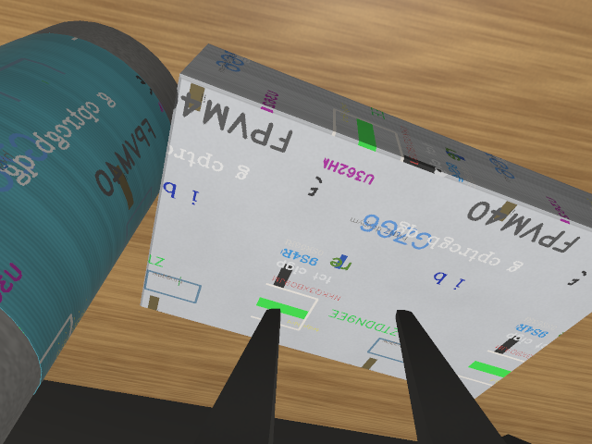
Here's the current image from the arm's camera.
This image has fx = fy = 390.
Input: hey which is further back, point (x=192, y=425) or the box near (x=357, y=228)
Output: Point (x=192, y=425).
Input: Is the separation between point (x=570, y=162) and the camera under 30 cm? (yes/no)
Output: Yes.
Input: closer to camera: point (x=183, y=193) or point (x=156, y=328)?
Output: Point (x=183, y=193).
